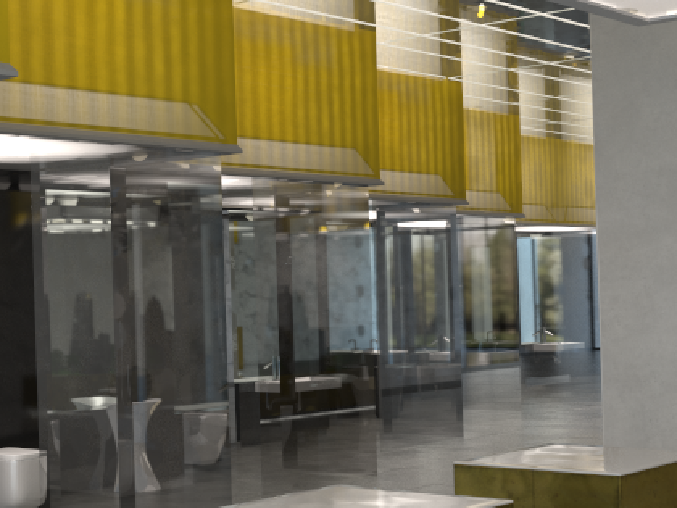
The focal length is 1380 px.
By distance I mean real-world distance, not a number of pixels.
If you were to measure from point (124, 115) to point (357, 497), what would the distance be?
512 centimetres

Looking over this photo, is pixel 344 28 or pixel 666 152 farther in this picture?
pixel 344 28

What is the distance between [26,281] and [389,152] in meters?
7.89

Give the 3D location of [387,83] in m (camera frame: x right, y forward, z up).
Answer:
(0.71, 21.78, 2.64)

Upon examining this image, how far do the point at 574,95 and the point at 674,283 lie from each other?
13661 mm

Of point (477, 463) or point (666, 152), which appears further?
point (666, 152)

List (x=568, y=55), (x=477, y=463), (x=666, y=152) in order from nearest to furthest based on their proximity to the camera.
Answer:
(x=477, y=463) → (x=666, y=152) → (x=568, y=55)

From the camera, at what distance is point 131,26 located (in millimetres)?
12584

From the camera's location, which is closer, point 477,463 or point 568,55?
point 477,463

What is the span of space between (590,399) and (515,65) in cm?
1122

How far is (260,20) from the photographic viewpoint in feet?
54.8

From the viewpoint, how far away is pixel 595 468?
10.0 metres

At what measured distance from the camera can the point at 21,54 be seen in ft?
37.6

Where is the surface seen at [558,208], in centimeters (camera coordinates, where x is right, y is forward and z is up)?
(496, 3315, 102)

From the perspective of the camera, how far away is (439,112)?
2297cm

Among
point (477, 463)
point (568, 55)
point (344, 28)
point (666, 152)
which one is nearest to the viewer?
point (477, 463)

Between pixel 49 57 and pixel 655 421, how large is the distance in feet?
20.6

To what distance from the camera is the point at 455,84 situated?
922 inches

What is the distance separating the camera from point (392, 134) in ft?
71.6

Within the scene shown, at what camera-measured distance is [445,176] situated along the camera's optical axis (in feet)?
75.6

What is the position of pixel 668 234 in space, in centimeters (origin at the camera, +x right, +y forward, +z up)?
(285, 1283, 16)

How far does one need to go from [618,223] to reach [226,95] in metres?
3.86

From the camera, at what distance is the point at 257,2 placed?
1641 cm
